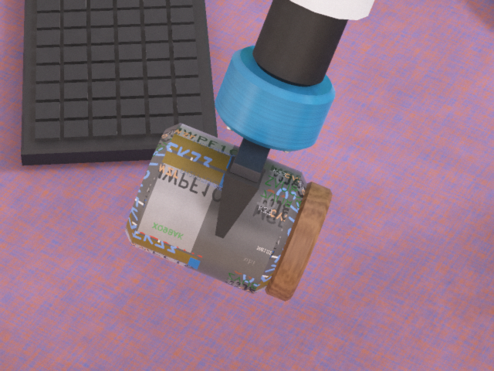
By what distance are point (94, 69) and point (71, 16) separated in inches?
2.39

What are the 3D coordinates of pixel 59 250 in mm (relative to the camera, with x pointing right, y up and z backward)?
(-119, -41, -1079)

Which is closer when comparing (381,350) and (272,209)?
(272,209)

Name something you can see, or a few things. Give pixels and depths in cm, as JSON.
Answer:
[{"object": "jar", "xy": [192, 209], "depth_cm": 91.1}]

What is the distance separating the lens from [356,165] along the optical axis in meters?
1.137

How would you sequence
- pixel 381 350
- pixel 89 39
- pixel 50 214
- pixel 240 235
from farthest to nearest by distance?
pixel 89 39, pixel 50 214, pixel 381 350, pixel 240 235

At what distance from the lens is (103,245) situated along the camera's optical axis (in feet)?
3.551

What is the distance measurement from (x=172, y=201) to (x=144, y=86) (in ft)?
0.886

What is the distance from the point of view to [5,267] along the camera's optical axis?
3.503ft

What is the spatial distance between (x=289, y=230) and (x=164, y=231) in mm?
67

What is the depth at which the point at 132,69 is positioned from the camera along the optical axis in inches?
46.33

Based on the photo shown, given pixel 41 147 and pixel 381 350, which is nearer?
pixel 381 350

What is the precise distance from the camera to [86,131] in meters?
1.132

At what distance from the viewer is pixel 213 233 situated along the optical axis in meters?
0.913

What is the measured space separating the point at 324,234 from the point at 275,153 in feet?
0.264

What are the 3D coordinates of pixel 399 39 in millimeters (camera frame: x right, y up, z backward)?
(109, 105, -1229)

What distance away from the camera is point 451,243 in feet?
3.566

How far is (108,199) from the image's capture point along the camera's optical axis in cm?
111.1
